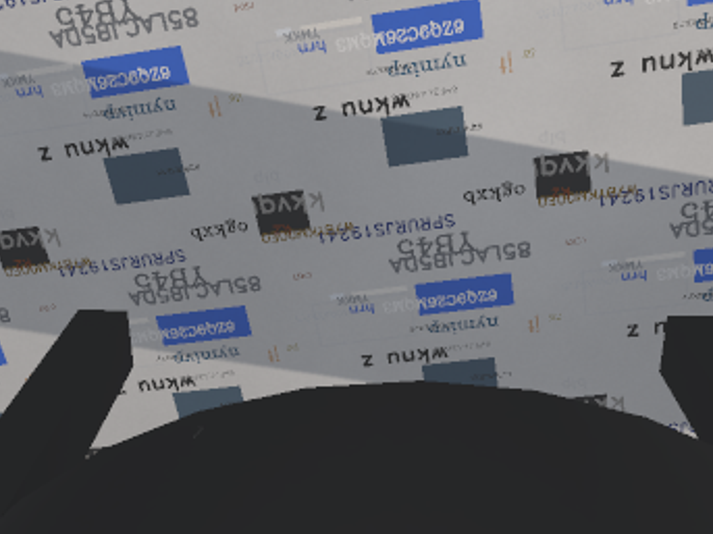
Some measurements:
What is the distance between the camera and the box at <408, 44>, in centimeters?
About 14.6 centimeters.

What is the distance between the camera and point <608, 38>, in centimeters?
About 14.3 centimeters.

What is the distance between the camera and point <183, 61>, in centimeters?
About 15.0 centimeters.

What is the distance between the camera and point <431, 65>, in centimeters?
About 14.8 centimeters.

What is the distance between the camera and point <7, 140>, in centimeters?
About 16.0 centimeters.

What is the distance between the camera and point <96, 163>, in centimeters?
About 16.1 centimeters.

